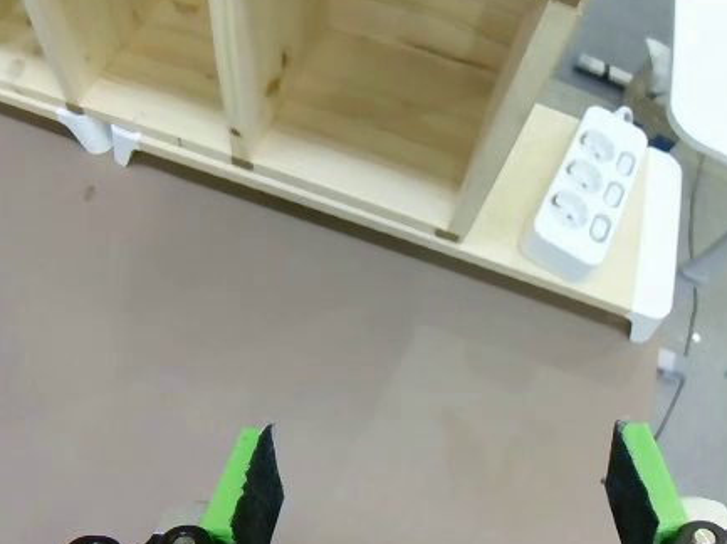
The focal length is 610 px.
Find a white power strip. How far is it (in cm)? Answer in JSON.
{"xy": [568, 240], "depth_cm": 50.1}
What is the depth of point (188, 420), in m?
0.474
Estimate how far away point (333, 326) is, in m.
0.531
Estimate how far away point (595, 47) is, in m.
1.997
